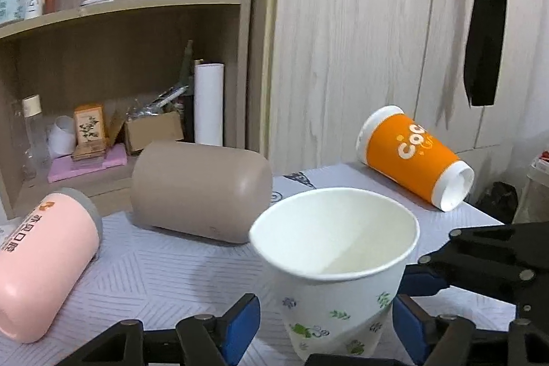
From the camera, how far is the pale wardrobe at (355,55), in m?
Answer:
0.597
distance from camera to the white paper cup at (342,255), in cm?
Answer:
18.1
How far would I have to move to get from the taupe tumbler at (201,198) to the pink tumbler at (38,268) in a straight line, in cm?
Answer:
13.2
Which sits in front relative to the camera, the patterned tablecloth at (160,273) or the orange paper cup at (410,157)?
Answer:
patterned tablecloth
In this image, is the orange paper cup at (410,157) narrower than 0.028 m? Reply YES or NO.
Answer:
NO.
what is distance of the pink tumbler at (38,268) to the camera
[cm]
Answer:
15.3
